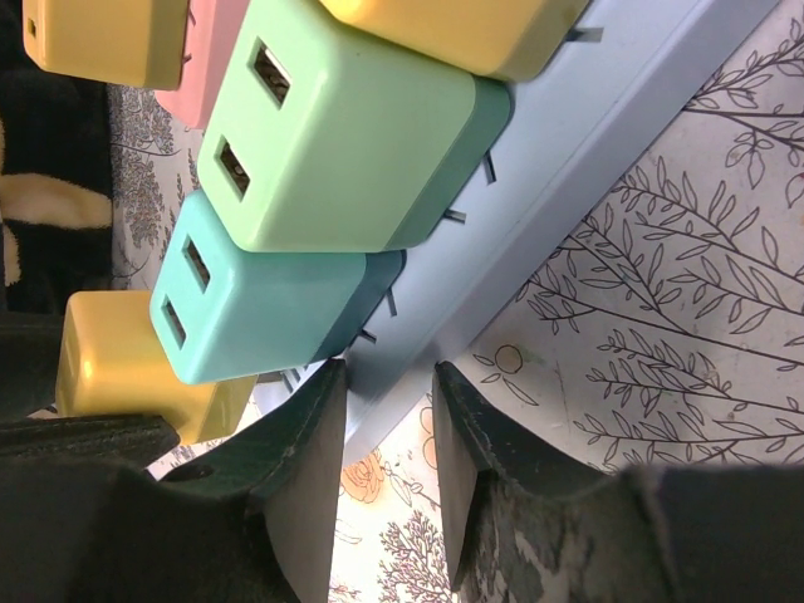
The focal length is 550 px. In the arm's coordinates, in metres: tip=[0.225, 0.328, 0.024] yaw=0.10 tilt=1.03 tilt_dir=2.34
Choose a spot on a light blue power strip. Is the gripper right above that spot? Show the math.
Light blue power strip: pixel (608, 118)
Spot straight below the gripper: (390, 374)
Gap right in the image ≈ 0.062 m
Gap up in the image ≈ 0.058 m
Image right, in the arm's axes = (cos(yaw), sin(yaw)) = (cos(0.10), sin(0.10)) = (0.995, 0.100)
Image up, in the arm's axes = (-sin(yaw), cos(yaw)) = (-0.100, 0.995)
Move = gap right * image right + gap up * image up = 0.062 * (0.995, 0.100) + 0.058 * (-0.100, 0.995) = (0.056, 0.064) m
Goal = tip + move = (0.225, 0.328) + (0.056, 0.064) = (0.281, 0.392) m
Distance to move = sqrt(0.056^2 + 0.064^2) = 0.085 m
Lined up (within 0.02 m)? 0.085 >= 0.02, so no
